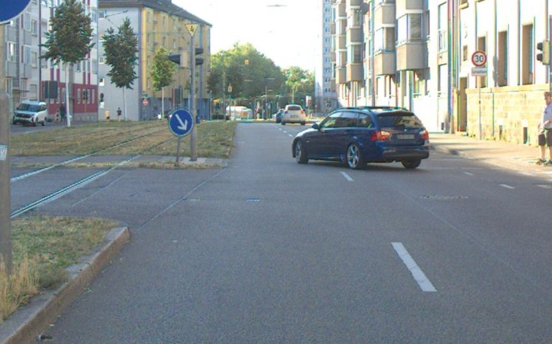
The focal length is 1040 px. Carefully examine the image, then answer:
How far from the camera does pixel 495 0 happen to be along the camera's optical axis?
3845cm

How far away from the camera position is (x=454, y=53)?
4542cm

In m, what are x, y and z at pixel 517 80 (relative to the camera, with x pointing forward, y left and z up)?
(35.57, -8.26, 2.99)

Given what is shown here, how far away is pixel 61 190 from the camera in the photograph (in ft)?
57.6

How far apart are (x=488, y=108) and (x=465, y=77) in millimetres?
5531

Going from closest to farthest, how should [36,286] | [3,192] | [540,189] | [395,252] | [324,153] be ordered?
1. [36,286]
2. [395,252]
3. [3,192]
4. [540,189]
5. [324,153]

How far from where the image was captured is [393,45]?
207 feet

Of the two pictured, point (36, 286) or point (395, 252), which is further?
point (395, 252)

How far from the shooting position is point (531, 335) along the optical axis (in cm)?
707

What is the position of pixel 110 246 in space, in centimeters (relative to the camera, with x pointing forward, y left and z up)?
(1010, 159, -68)

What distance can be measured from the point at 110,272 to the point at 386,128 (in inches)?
602

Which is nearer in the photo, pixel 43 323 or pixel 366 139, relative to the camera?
pixel 43 323

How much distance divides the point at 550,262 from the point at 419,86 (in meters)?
45.6

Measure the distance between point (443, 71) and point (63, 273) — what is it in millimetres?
42171

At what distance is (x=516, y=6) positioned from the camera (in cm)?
3538

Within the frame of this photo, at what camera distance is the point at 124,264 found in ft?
31.9

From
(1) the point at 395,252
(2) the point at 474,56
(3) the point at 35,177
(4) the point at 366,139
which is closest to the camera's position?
(1) the point at 395,252

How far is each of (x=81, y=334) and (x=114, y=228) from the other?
454 centimetres

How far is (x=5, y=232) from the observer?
11.5 meters

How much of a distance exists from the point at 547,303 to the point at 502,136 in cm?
2981

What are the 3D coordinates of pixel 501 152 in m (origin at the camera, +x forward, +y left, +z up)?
(30.89, -6.66, 0.55)

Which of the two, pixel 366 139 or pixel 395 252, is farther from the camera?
pixel 366 139

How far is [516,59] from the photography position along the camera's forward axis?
1401 inches
